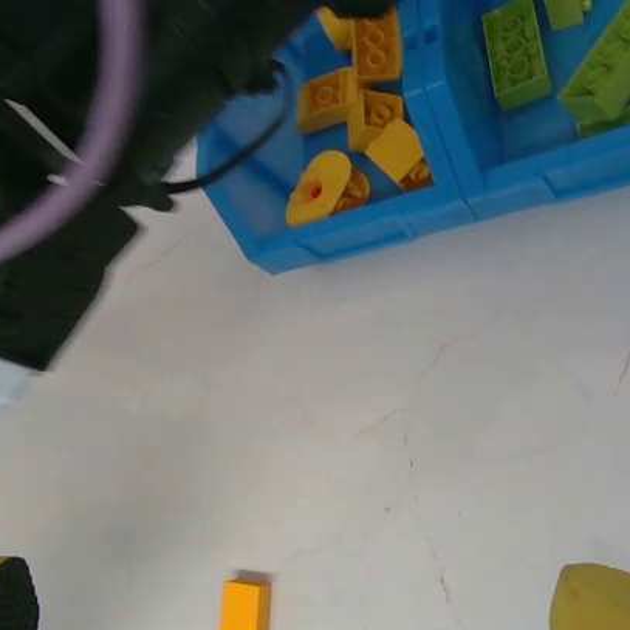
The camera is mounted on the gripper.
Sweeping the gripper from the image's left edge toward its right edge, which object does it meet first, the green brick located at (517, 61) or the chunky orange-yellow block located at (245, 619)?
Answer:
The chunky orange-yellow block
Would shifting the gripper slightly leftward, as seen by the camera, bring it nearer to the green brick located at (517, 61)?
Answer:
No
